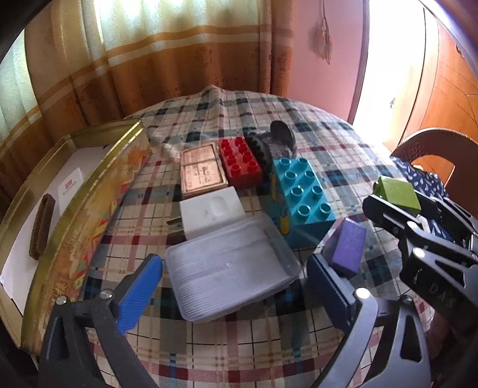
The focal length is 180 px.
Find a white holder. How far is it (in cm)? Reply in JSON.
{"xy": [210, 209], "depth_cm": 13.7}
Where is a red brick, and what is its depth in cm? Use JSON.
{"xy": [239, 161], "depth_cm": 17.7}
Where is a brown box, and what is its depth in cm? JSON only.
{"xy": [201, 173], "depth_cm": 16.8}
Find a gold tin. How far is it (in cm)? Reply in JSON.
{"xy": [78, 217], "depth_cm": 10.9}
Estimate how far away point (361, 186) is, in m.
0.164
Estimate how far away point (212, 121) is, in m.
0.268
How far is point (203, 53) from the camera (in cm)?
41.8
